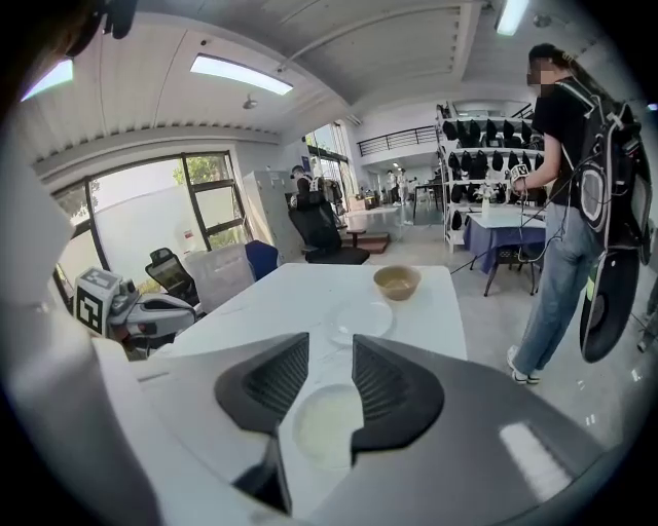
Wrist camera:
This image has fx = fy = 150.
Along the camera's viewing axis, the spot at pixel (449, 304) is 0.29 m out.
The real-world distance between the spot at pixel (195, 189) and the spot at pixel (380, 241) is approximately 3.48 m.
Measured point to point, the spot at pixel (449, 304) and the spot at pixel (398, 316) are 0.12 m apart.
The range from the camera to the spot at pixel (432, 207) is 3.81 m.
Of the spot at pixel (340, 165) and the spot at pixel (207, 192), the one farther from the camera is the spot at pixel (340, 165).
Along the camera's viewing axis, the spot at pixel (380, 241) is 2.77 m out.
